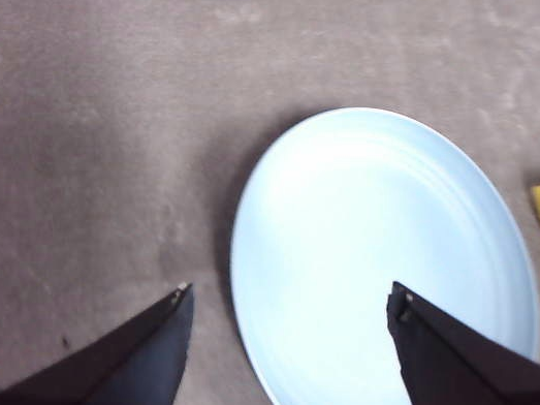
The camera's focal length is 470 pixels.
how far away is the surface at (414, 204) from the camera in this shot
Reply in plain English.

Looks like 0.305 m.

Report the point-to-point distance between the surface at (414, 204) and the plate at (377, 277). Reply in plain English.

roughly 0.060 m

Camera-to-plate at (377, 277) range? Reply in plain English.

The depth is 0.279 m.

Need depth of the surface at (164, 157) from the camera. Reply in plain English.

0.257 m from the camera.

